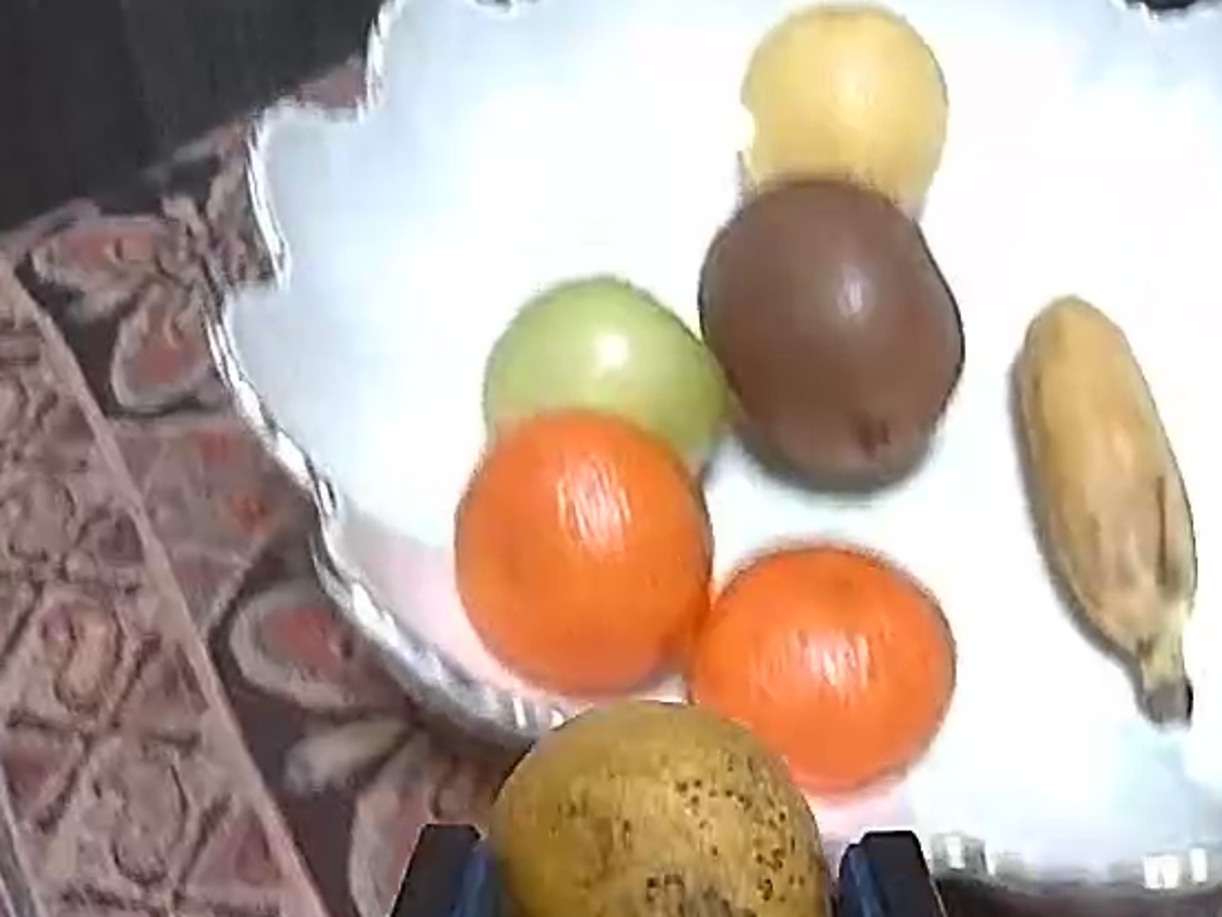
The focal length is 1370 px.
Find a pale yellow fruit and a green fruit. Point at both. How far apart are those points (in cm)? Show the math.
Pale yellow fruit: pixel (848, 98), depth: about 31.6 cm
Green fruit: pixel (603, 357), depth: about 25.6 cm
Offset in the image plane: about 9.0 cm
Depth offset = 31.6 - 25.6 = 6.0 cm
Total distance = sqrt(offset in the image plane^2 + depth offset^2) = sqrt(9.0^2 + 6.0^2) = 10.8 cm
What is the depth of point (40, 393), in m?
0.307
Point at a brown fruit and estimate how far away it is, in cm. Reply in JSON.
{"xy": [831, 333], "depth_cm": 26.1}
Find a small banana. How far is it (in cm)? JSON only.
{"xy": [1101, 495], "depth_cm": 26.3}
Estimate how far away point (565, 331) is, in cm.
25.8
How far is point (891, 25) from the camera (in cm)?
32.3
